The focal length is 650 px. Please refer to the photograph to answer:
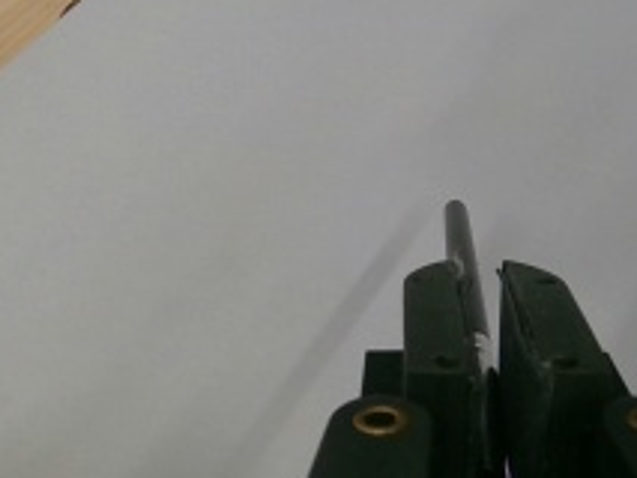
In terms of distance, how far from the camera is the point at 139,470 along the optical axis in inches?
8.51

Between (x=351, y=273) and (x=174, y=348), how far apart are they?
68 millimetres

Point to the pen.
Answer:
[459, 240]

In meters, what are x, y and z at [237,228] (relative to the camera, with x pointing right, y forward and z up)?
(-0.031, 0.262, 0.004)

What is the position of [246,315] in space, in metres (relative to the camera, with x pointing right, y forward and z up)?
(-0.025, 0.240, -0.028)

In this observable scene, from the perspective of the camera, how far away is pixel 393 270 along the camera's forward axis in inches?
9.30

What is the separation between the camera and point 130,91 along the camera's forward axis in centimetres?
31.8

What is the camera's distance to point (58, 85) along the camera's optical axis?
1.083 feet

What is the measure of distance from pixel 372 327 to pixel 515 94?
0.400ft

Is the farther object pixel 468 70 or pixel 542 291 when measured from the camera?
pixel 468 70

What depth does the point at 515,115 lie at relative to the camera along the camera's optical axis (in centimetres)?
26.4

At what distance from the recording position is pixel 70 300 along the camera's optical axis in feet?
0.853

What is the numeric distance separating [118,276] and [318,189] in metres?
0.084

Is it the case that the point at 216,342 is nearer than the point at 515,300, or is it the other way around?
the point at 515,300

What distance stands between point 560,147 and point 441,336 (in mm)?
187

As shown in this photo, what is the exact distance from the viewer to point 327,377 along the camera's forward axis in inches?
8.62

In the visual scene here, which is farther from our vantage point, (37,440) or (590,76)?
(590,76)

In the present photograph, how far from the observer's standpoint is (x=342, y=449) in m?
0.068
